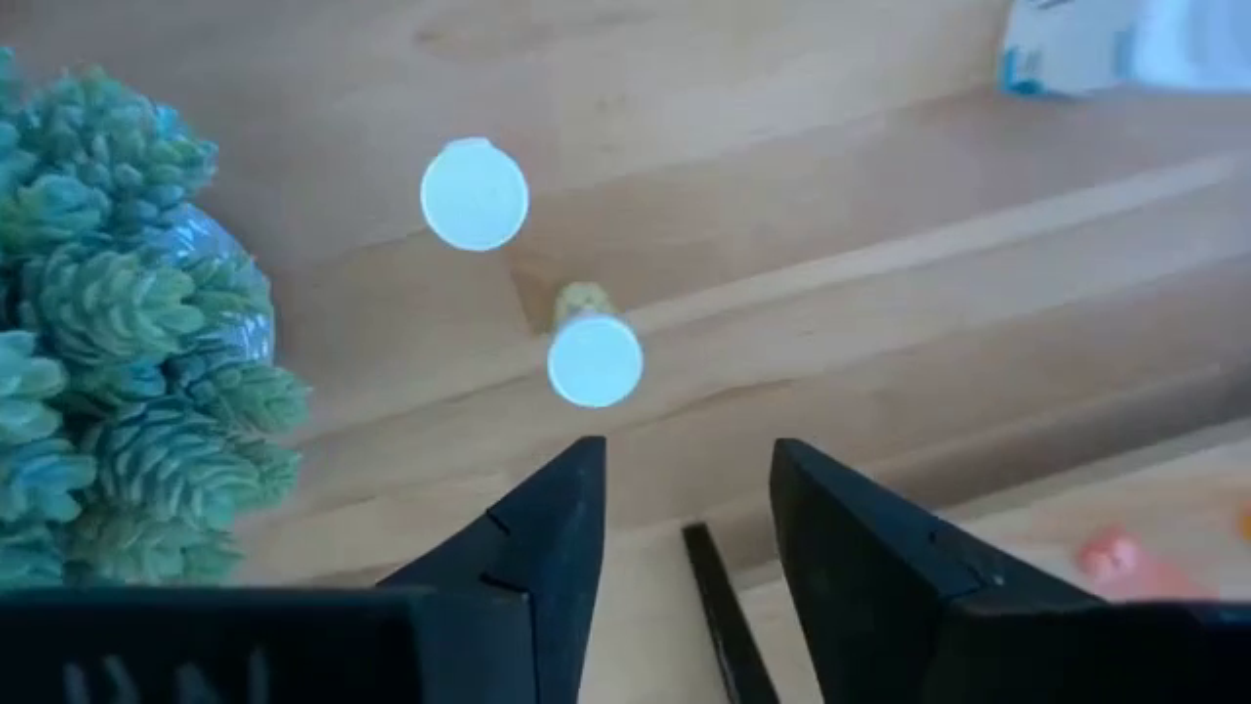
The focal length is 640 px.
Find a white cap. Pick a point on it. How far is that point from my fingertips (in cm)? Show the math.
Where the fingertips would meet: at (689, 468), depth ≈ 11.0 cm
White cap: at (475, 192), depth ≈ 15.6 cm
Forward = object depth - fingertip depth = 15.6 - 11.0 = 4.6 cm
Right of the fingertips ≈ -4.8 cm
Down from the fingertips ≈ -6.0 cm
Distance = √(forward² + right² + down²) = √(4.6² + (-4.8)² + (-6.0)²) = 9.0 cm
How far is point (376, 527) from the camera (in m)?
0.26
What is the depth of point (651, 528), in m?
0.27
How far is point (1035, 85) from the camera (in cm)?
21.7
